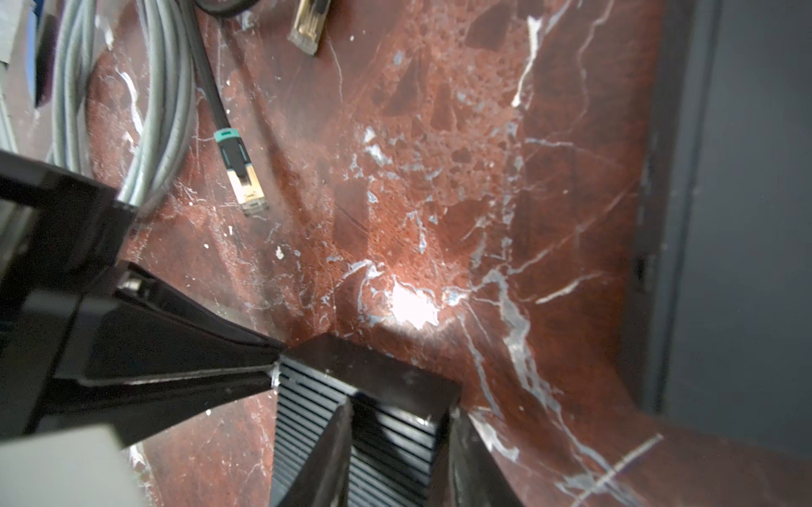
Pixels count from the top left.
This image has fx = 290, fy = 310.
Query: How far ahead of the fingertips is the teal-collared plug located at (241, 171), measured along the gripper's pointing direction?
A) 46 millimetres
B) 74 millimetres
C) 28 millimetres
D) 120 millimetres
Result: B) 74 millimetres
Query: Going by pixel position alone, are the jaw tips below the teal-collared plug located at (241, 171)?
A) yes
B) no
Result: A) yes
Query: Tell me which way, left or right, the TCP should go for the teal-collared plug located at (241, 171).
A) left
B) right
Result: A) left
